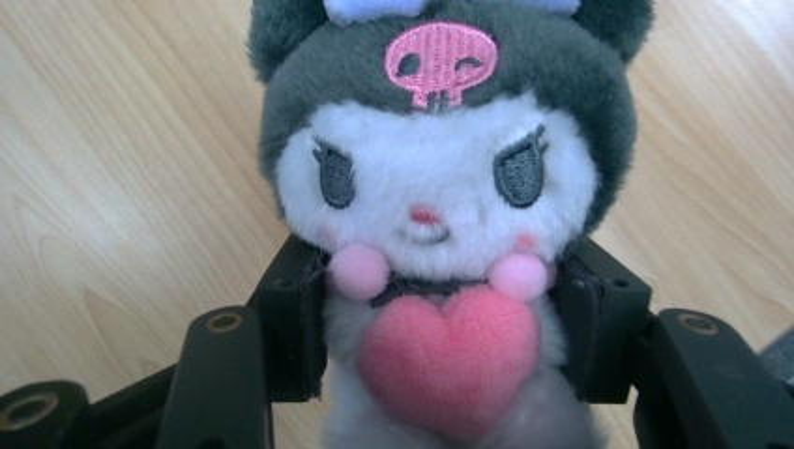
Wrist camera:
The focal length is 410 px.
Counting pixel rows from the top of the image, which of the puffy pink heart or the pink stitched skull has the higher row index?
The puffy pink heart.
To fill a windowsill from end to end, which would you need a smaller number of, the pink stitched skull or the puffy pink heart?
The puffy pink heart.
